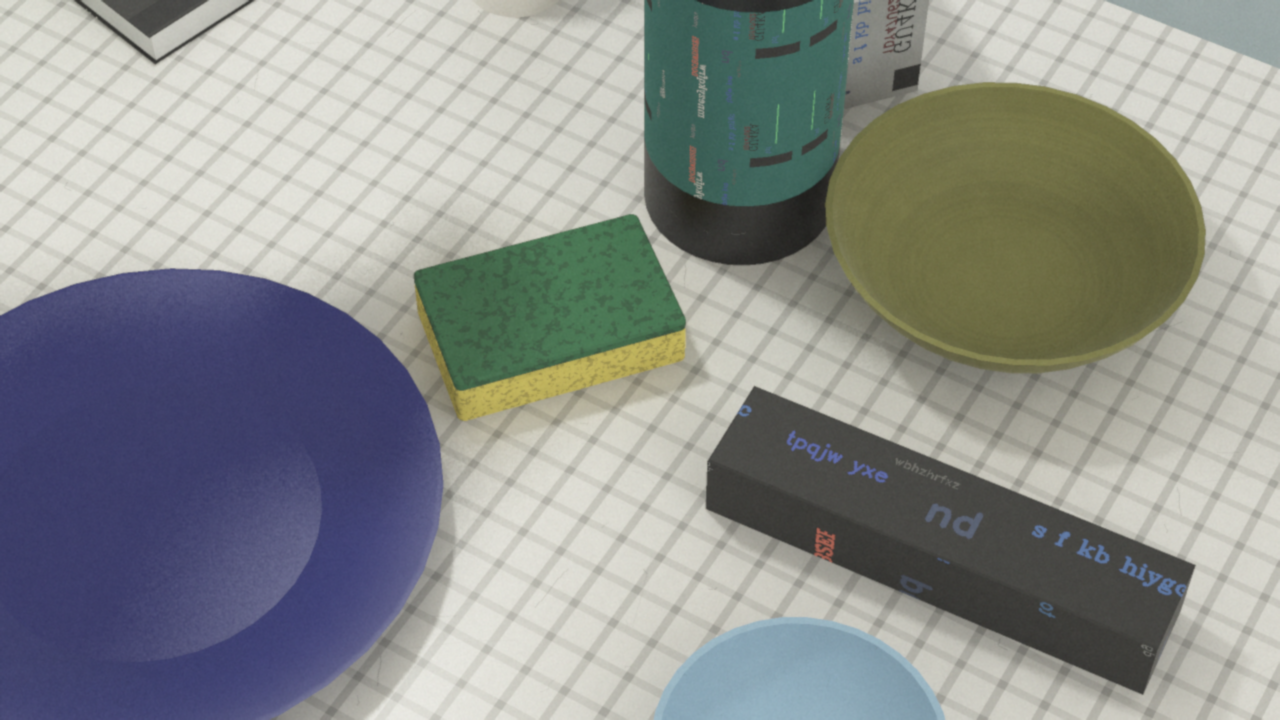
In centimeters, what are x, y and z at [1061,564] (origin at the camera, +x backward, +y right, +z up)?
(-93.4, 16.4, -8.0)

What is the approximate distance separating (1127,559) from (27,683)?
431mm

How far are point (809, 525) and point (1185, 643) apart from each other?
0.513 ft

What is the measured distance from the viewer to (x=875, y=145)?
1.072m

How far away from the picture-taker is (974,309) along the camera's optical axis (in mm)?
1055

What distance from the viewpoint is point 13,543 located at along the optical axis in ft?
3.210

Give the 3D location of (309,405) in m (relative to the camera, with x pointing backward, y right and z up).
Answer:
(-1.017, -0.140, -0.019)

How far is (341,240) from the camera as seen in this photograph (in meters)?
1.085

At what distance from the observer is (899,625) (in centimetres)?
95.9

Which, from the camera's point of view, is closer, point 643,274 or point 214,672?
point 214,672

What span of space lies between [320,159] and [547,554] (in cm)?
24.7

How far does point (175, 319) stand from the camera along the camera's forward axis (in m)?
1.040

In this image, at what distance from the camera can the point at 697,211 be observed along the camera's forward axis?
3.460ft

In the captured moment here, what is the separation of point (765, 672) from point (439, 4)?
1.360ft

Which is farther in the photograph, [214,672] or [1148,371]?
[1148,371]

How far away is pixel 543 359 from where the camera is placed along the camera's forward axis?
1.007 metres

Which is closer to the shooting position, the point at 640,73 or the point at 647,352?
the point at 647,352

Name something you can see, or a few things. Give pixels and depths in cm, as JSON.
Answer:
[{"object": "plate", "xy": [201, 497], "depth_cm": 99.3}, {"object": "sponge", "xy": [549, 316], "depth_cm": 102.2}]
